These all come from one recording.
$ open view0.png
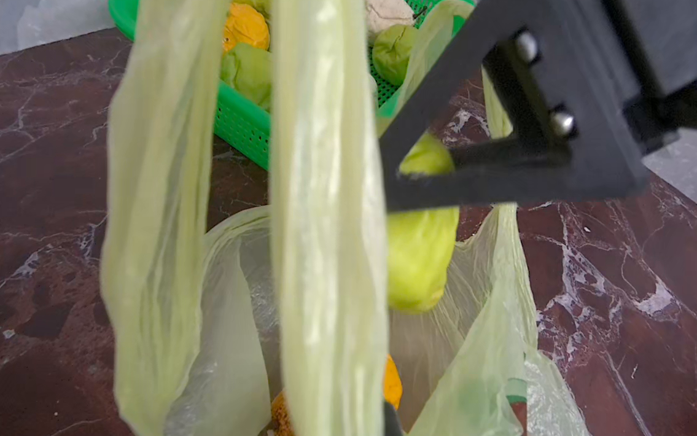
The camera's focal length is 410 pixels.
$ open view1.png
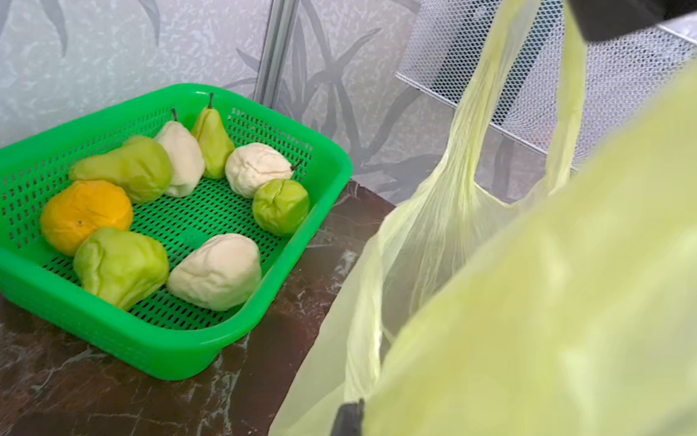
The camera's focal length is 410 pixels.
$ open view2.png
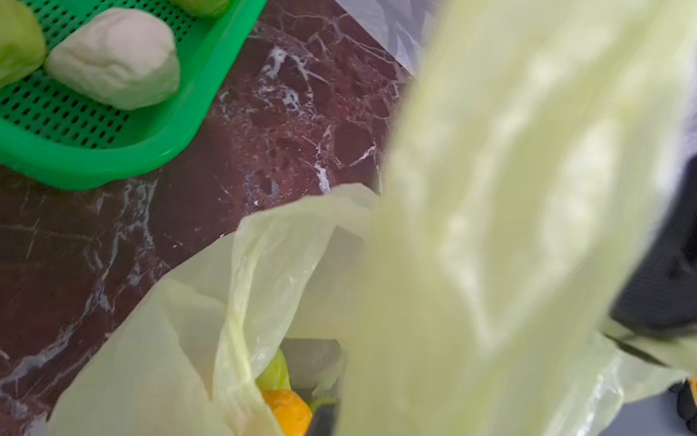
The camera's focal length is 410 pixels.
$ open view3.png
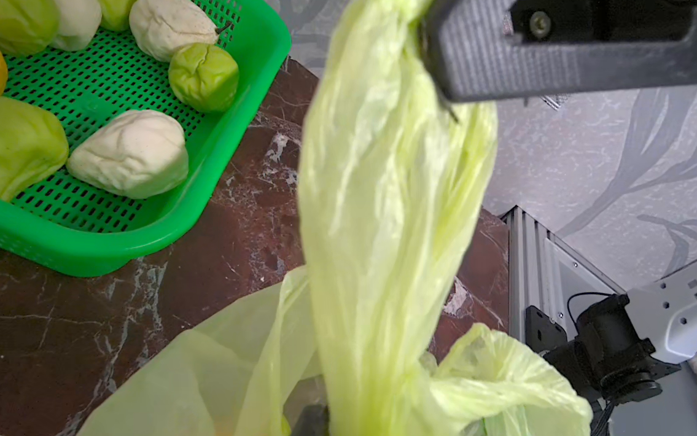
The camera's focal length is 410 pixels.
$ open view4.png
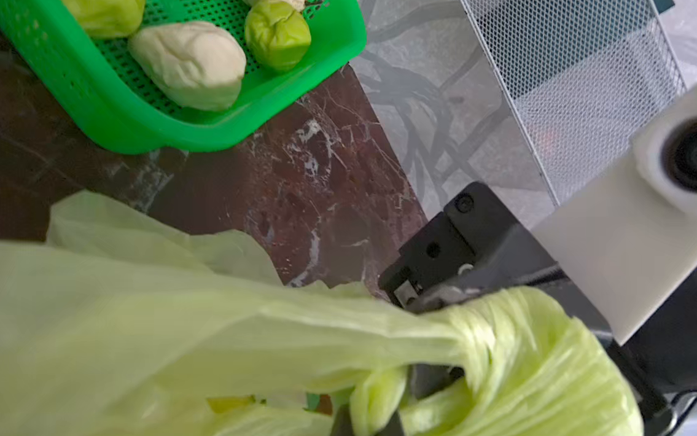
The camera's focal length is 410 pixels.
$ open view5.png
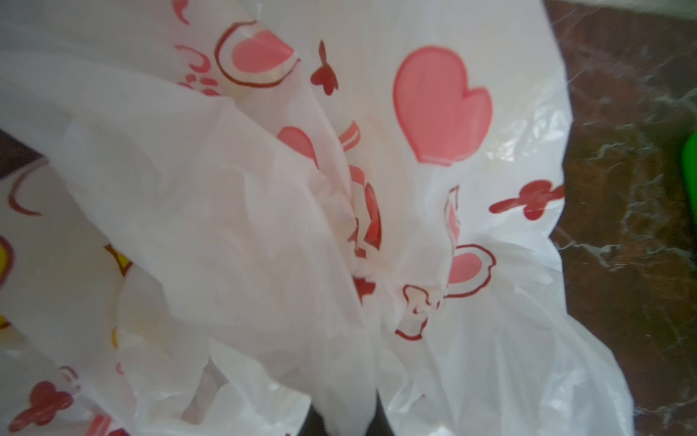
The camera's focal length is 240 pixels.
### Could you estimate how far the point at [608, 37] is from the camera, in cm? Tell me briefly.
It's 23.3 centimeters away.

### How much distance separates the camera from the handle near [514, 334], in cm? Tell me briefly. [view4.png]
9.8 centimeters from the camera.

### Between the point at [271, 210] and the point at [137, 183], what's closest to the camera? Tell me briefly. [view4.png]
The point at [137, 183] is nearer.

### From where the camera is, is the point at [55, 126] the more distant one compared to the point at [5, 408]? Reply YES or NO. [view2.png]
YES

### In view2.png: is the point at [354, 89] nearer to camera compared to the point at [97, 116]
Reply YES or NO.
NO

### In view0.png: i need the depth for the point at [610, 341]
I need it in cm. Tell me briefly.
I'd estimate 39.0 centimeters.

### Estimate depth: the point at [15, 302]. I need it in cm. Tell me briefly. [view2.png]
Its depth is about 26.7 centimeters.

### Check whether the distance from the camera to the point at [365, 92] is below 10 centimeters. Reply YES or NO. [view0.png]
YES

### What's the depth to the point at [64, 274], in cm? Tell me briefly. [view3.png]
Its depth is about 31.9 centimeters.

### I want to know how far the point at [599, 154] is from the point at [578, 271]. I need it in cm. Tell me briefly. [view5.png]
Best guess: 10.3 centimeters.

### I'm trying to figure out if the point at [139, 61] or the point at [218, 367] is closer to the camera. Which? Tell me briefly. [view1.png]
The point at [218, 367] is closest.

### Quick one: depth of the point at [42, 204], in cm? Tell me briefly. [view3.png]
It's 33.3 centimeters away.

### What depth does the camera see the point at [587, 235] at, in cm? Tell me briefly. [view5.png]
It's about 21.8 centimeters away.

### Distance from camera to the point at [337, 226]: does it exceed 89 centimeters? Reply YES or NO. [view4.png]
NO

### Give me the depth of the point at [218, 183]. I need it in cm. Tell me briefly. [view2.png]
It's roughly 37.4 centimeters from the lens.

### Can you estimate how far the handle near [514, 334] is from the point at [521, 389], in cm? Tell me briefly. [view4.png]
Around 1.1 centimeters.

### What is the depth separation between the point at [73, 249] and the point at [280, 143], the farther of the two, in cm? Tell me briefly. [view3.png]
It's 28.0 centimeters farther away.

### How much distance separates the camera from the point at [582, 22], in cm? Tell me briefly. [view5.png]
Somewhere near 23.2 centimeters.

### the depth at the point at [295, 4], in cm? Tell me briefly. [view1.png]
That's 72.8 centimeters.

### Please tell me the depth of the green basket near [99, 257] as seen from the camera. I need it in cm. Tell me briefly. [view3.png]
Maybe 24.4 centimeters.

